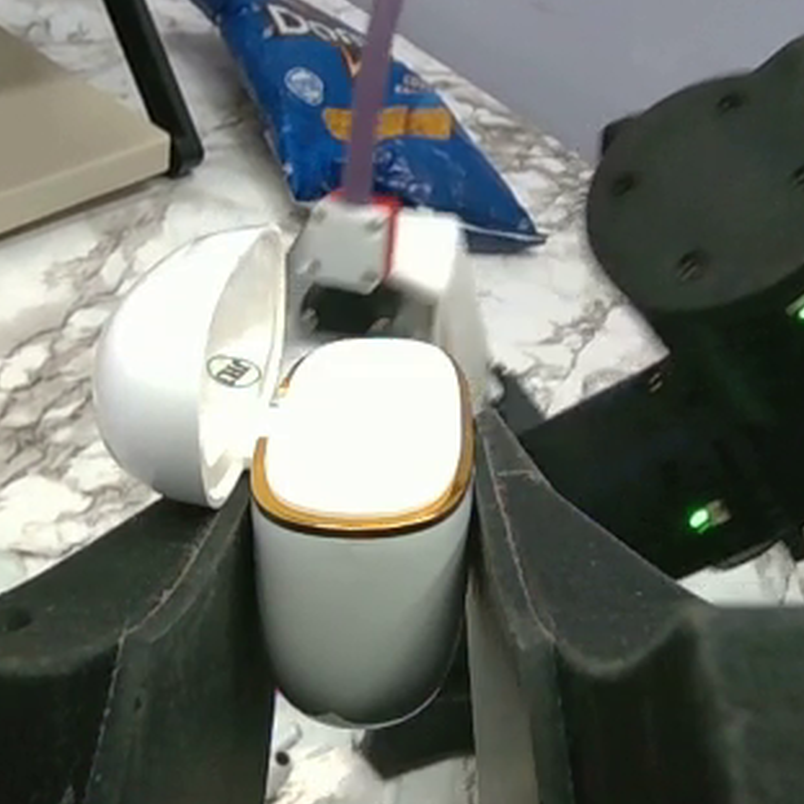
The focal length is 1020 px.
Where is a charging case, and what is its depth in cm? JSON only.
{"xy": [358, 451], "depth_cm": 10.5}
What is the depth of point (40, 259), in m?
0.517
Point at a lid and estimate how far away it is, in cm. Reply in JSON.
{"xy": [187, 365], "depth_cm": 9.5}
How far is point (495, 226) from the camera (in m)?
0.660
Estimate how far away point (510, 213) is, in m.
0.673
